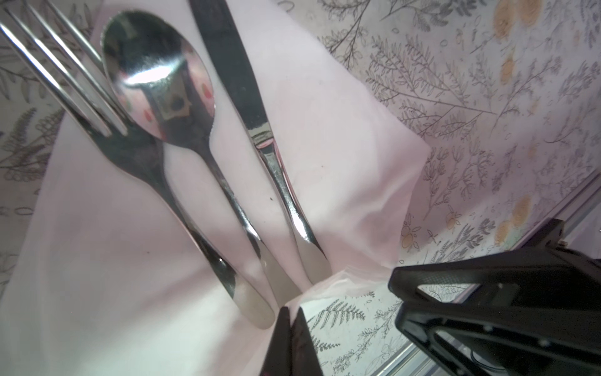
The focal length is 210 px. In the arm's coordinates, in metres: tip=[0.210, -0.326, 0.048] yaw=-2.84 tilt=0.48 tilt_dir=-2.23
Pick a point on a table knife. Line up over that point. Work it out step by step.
Table knife: pixel (230, 65)
Spot straight below the gripper: (265, 275)
Offset right in the image ≈ -0.015 m
Offset up in the image ≈ 0.106 m
Image right, in the arm's axes = (cos(yaw), sin(yaw)) = (cos(-2.84), sin(-2.84)) = (-0.955, -0.297)
Image up, in the arm's axes = (-sin(yaw), cos(yaw)) = (0.297, -0.955)
Move = offset right × image right + offset up × image up = -0.015 × (-0.955, -0.297) + 0.106 × (0.297, -0.955) = (0.046, -0.097) m
Target = tip + move = (0.210, -0.326) + (0.046, -0.097) = (0.256, -0.423) m
Length of the move = √(0.046² + (-0.097)²) = 0.107 m
Lined up to begin with (within 0.02 m)? 0.107 ≥ 0.02, so no
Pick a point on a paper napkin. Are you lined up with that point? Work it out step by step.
Paper napkin: pixel (341, 163)
Spot straight below the gripper: (265, 275)
Offset right in the image ≈ 0.051 m
Offset up in the image ≈ 0.063 m
Image right, in the arm's axes = (cos(yaw), sin(yaw)) = (cos(-2.84), sin(-2.84)) = (-0.955, -0.297)
Image up, in the arm's axes = (-sin(yaw), cos(yaw)) = (0.297, -0.955)
Move = offset right × image right + offset up × image up = 0.051 × (-0.955, -0.297) + 0.063 × (0.297, -0.955) = (-0.030, -0.075) m
Target = tip + move = (0.210, -0.326) + (-0.030, -0.075) = (0.180, -0.401) m
Length of the move = √((-0.030)² + (-0.075)²) = 0.081 m
Lined up (within 0.02 m)? 0.081 ≥ 0.02, so no
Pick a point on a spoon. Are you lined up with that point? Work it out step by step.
Spoon: pixel (158, 77)
Spot straight below the gripper: (265, 275)
Offset right in the image ≈ -0.044 m
Offset up in the image ≈ 0.094 m
Image right, in the arm's axes = (cos(yaw), sin(yaw)) = (cos(-2.84), sin(-2.84)) = (-0.955, -0.297)
Image up, in the arm's axes = (-sin(yaw), cos(yaw)) = (0.297, -0.955)
Move = offset right × image right + offset up × image up = -0.044 × (-0.955, -0.297) + 0.094 × (0.297, -0.955) = (0.070, -0.077) m
Target = tip + move = (0.210, -0.326) + (0.070, -0.077) = (0.280, -0.403) m
Length of the move = √(0.070² + (-0.077)²) = 0.104 m
Lined up (within 0.02 m)? 0.104 ≥ 0.02, so no
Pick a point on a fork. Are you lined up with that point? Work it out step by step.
Fork: pixel (133, 155)
Spot straight below the gripper: (265, 275)
Offset right in the image ≈ -0.058 m
Offset up in the image ≈ 0.067 m
Image right, in the arm's axes = (cos(yaw), sin(yaw)) = (cos(-2.84), sin(-2.84)) = (-0.955, -0.297)
Image up, in the arm's axes = (-sin(yaw), cos(yaw)) = (0.297, -0.955)
Move = offset right × image right + offset up × image up = -0.058 × (-0.955, -0.297) + 0.067 × (0.297, -0.955) = (0.075, -0.047) m
Target = tip + move = (0.210, -0.326) + (0.075, -0.047) = (0.285, -0.373) m
Length of the move = √(0.075² + (-0.047)²) = 0.089 m
Lined up (within 0.02 m)? 0.089 ≥ 0.02, so no
